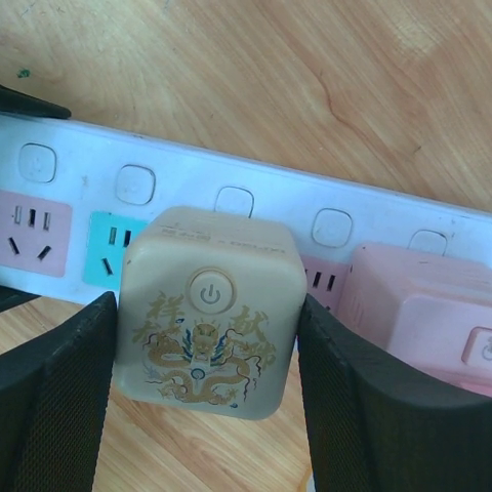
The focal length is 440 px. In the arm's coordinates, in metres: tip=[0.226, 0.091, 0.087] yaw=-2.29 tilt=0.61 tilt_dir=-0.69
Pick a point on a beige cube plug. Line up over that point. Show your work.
Beige cube plug: at (212, 274)
Spot straight below the gripper: (208, 301)
Offset right in the picture ≈ 0.002 m
Offset up in the picture ≈ 0.016 m
Picture right, in the arm's axes = (cos(yaw), sin(yaw)) = (cos(-2.29), sin(-2.29)) = (-0.659, -0.752)
Picture up, in the arm's axes = (-sin(yaw), cos(yaw)) = (0.752, -0.659)
Move = offset right · picture right + offset up · picture up = 0.002 · (-0.659, -0.752) + 0.016 · (0.752, -0.659) = (0.011, -0.012) m
Target = tip + move = (0.226, 0.091) + (0.011, -0.012) = (0.237, 0.079) m
Distance to move = √(0.011² + (-0.012)²) = 0.016 m
Already lined up (within 0.02 m)? 0.016 < 0.02, so yes
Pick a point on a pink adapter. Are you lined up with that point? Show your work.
Pink adapter: at (469, 328)
Spot straight below the gripper: (208, 301)
Offset right in the picture ≈ 0.078 m
Offset up in the picture ≈ 0.000 m
Picture right, in the arm's axes = (cos(yaw), sin(yaw)) = (cos(-2.29), sin(-2.29)) = (-0.659, -0.752)
Picture up, in the arm's axes = (-sin(yaw), cos(yaw)) = (0.752, -0.659)
Move = offset right · picture right + offset up · picture up = 0.078 · (-0.659, -0.752) + 0.000 · (0.752, -0.659) = (-0.051, -0.059) m
Target = tip + move = (0.226, 0.091) + (-0.051, -0.059) = (0.175, 0.032) m
Distance to move = √((-0.051)² + (-0.059)²) = 0.078 m
Lined up (within 0.02 m)? 0.078 ≥ 0.02, so no
